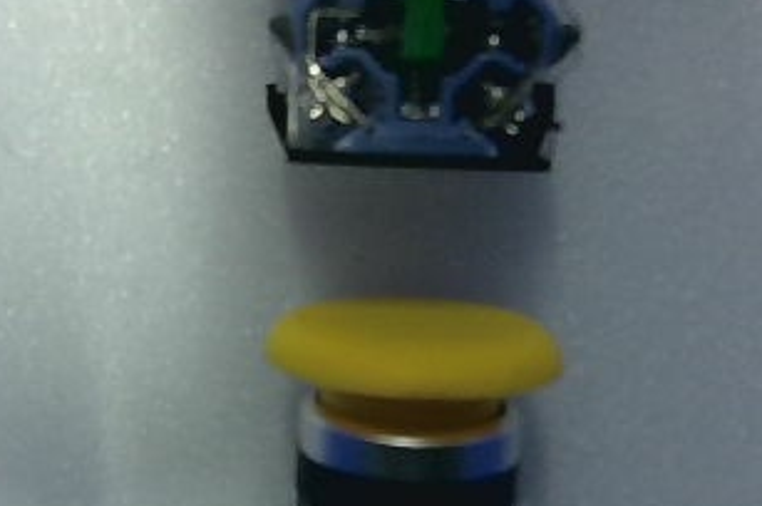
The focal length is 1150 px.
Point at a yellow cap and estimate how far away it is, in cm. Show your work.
Pixel: (403, 348)
Edges: (269, 343), (559, 355)
Span in the image = √((559 - 269)² + (355 - 343)²) = 290 px
Actual span ≈ 3.9 cm
Distance from the camera = focal length · actual span / span in the image = 1150 · 3.9 / 290 = 15.5 cm
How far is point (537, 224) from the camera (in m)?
0.17
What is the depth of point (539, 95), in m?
0.14
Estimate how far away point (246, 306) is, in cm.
17.1
